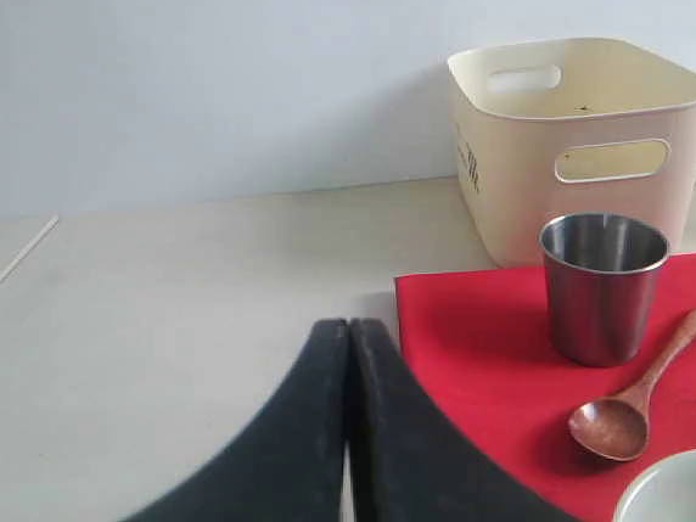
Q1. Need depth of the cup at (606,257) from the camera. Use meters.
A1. It's roughly 0.396 meters from the lens.

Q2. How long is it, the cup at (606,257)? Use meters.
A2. Looks like 0.096 meters.

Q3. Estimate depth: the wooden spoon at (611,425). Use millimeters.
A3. Roughly 326 millimeters from the viewpoint.

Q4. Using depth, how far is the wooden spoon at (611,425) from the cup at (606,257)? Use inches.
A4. ~4.4 inches

